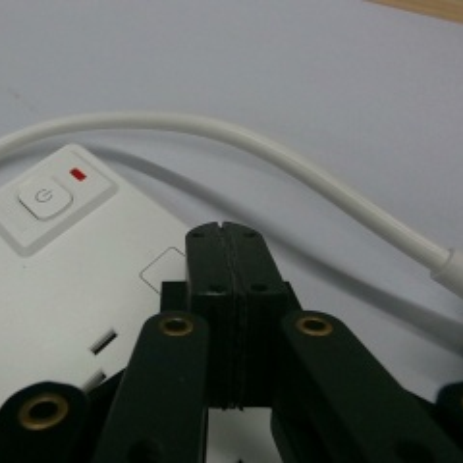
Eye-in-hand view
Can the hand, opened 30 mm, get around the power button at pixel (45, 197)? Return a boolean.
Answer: True
